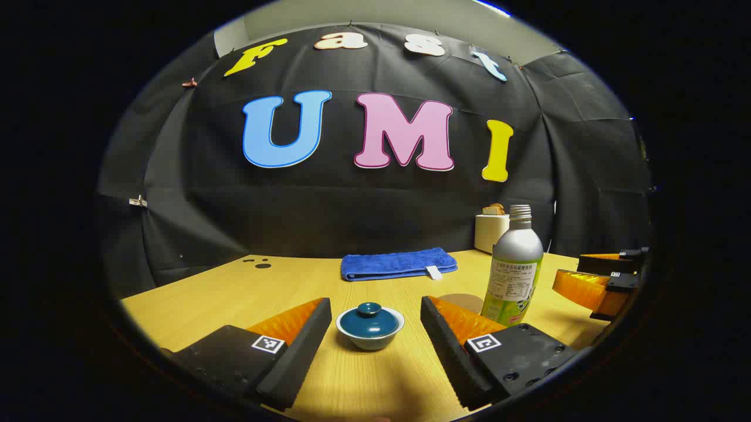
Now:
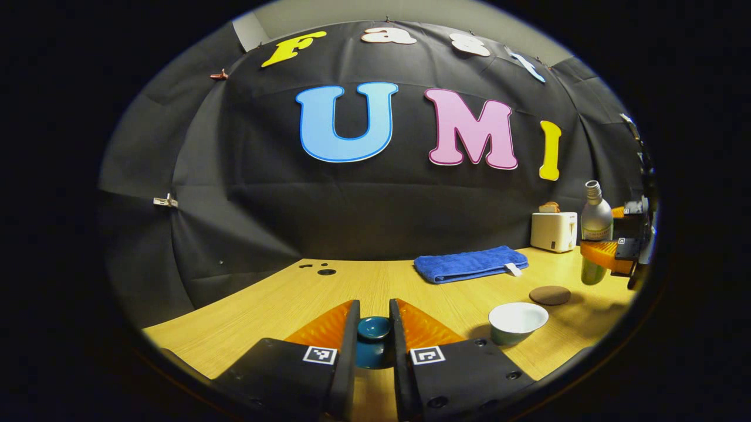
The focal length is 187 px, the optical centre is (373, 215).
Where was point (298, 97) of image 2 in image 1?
[244, 108]
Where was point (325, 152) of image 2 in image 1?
[261, 158]
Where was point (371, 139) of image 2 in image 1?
[300, 145]
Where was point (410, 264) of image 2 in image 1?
[340, 261]
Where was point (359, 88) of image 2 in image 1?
[296, 97]
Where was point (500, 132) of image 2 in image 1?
[435, 133]
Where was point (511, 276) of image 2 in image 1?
[429, 280]
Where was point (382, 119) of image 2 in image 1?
[312, 126]
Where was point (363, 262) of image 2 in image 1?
[298, 259]
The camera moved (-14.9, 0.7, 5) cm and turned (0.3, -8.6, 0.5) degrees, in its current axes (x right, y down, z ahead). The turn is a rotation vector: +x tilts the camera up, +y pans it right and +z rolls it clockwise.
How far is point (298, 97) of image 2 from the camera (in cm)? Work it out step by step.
Same point in image 1: (244, 108)
Lens distortion: too large to triangulate
Estimated depth: about 47.8 cm
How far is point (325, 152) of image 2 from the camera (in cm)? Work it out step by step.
Same point in image 1: (261, 158)
Lens distortion: too large to triangulate
Estimated depth: about 53.2 cm
